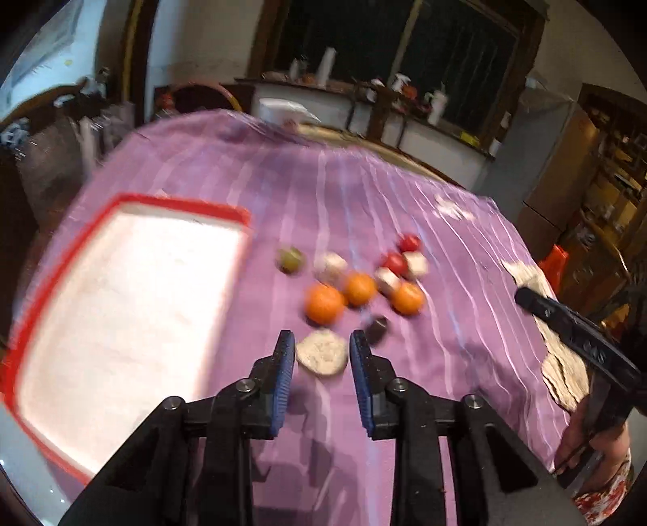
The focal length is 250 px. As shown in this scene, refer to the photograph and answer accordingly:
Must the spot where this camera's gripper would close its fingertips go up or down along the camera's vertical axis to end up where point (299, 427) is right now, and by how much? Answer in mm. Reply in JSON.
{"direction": "down", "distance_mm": 76}

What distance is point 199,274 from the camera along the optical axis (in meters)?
0.223

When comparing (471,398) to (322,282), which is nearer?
(471,398)

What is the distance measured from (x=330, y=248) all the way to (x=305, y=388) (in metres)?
0.169

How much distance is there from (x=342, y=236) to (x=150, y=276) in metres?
0.230

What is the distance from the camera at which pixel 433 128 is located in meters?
1.379

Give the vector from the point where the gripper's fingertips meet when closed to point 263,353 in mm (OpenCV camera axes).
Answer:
(-46, 30, 57)

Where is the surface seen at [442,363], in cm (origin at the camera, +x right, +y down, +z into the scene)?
(11.8, 8.9, 21.1)

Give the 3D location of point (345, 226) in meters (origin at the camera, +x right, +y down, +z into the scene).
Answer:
(0.032, -0.062, 0.332)

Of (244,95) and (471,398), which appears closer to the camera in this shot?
(471,398)

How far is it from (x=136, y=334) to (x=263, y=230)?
0.604 ft

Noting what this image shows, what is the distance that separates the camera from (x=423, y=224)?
1.309 feet

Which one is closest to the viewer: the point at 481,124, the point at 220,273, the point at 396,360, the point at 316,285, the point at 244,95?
the point at 396,360

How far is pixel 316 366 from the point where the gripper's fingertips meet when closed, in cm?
2.2

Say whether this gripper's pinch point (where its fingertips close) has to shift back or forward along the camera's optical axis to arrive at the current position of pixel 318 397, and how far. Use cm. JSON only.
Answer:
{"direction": "forward", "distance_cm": 4.1}

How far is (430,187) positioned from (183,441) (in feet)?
2.152

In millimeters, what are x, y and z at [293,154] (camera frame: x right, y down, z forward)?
(-61, -248, 484)

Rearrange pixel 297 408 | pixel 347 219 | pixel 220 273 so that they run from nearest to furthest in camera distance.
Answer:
pixel 297 408
pixel 220 273
pixel 347 219

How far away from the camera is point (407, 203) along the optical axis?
1.462 ft

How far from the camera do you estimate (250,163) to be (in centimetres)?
39.7

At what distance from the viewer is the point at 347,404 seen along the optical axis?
0.564 feet

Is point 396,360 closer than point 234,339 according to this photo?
No

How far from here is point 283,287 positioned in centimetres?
23.9

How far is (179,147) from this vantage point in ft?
1.141

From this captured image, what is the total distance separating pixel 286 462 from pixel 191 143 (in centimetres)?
49.0

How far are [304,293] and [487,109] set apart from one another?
207.7cm

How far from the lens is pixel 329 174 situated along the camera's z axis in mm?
444
